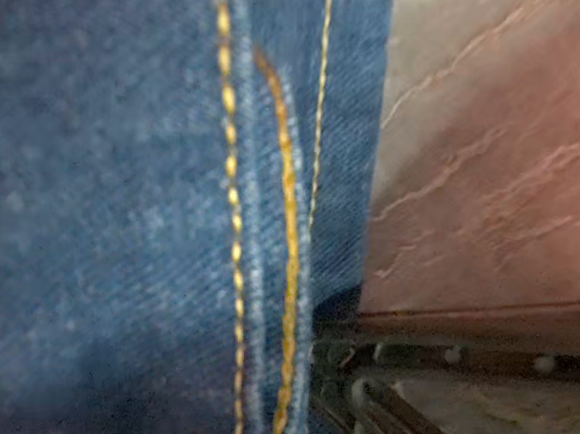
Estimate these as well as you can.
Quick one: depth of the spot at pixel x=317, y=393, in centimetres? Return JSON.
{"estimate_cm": 12.2}
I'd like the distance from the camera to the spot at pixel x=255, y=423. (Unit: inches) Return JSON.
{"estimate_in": 3.8}
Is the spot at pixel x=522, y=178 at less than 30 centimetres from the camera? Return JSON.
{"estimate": true}
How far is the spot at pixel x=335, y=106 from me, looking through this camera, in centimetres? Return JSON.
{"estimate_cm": 13.1}
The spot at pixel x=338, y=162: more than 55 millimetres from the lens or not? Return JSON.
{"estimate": true}
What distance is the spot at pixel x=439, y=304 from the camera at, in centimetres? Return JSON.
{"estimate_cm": 13.7}
